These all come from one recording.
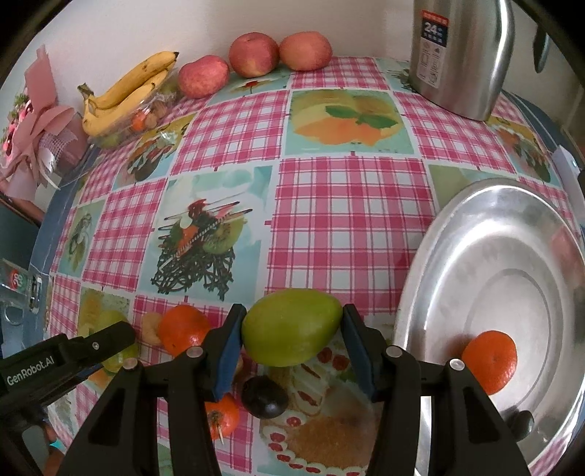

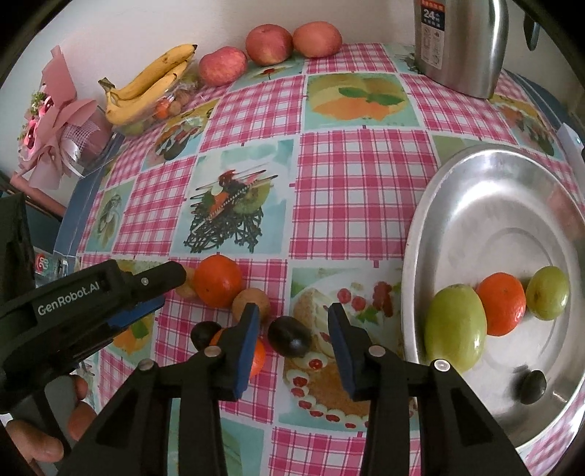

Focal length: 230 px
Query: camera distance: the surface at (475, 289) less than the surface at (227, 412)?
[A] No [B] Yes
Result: [B] Yes
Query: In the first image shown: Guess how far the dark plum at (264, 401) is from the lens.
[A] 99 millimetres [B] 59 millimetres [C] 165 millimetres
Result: [A] 99 millimetres
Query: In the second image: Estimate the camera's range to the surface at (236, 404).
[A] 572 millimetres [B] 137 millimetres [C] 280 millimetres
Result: [B] 137 millimetres
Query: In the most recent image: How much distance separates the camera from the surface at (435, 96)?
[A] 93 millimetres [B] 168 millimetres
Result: [B] 168 millimetres
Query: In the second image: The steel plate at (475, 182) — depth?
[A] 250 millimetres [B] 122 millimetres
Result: [B] 122 millimetres
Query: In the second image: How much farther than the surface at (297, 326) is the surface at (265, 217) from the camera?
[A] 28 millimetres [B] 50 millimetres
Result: [B] 50 millimetres
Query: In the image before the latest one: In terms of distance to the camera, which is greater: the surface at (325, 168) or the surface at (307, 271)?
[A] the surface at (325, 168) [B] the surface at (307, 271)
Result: [A] the surface at (325, 168)
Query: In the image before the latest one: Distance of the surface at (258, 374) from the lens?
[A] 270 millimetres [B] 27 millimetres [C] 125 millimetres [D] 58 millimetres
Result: [C] 125 millimetres
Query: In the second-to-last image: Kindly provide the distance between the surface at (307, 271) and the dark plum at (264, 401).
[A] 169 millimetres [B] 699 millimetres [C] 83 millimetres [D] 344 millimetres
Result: [C] 83 millimetres
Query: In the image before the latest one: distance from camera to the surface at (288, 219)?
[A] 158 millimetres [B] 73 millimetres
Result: [A] 158 millimetres
